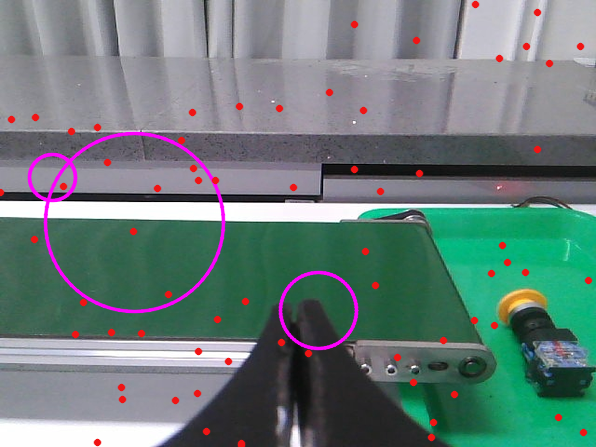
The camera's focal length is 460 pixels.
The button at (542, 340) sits 33.0 cm from the camera.
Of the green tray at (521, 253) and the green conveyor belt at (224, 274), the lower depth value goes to the green conveyor belt.
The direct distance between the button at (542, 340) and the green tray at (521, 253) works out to 18.3 cm.
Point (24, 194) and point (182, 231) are 34.5 cm apart.
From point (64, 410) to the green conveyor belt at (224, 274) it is 13.8 cm.
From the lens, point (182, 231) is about 39.3 cm away.
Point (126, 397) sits 30.9 cm from the camera.
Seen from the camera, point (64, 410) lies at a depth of 31.1 cm.
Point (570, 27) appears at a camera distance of 108.5 cm.
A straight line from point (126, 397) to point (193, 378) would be 5.0 cm long.
